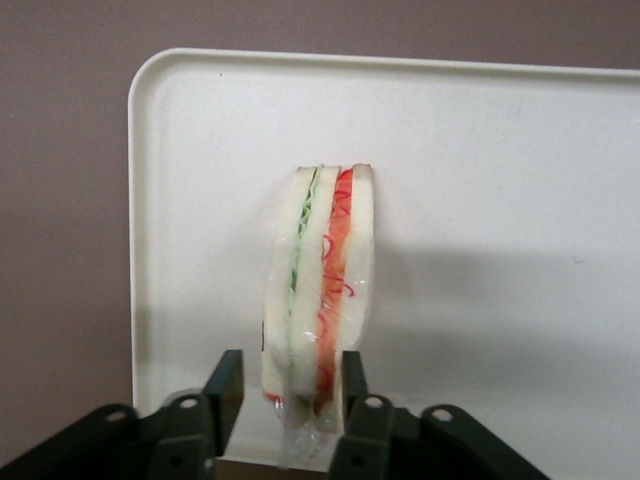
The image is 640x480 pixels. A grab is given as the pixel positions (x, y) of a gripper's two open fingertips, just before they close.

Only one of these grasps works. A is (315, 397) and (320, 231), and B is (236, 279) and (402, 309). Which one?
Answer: B

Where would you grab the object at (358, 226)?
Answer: [[250, 314], [388, 324]]

